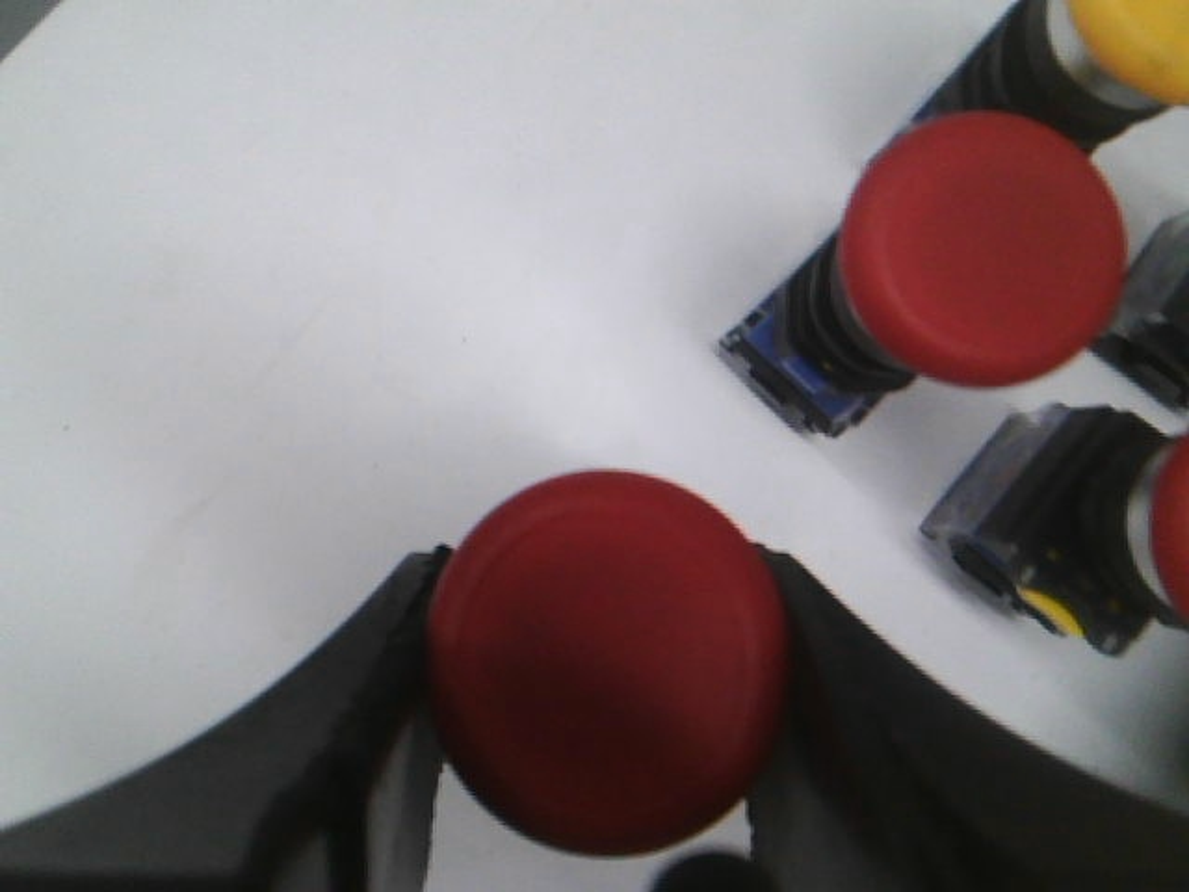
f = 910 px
- the red button at (608, 645)_width: 39 millimeters.
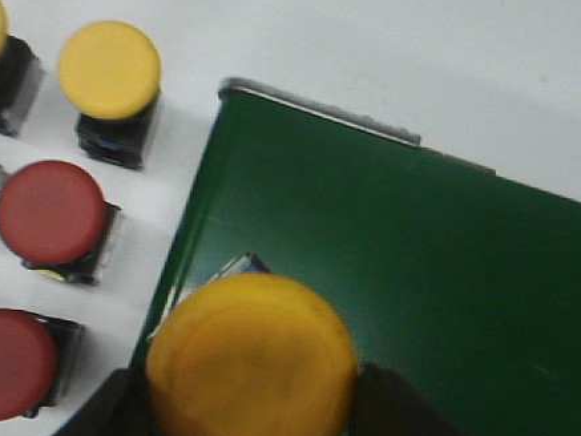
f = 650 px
- the yellow button at (108, 60)_width: 37 millimeters.
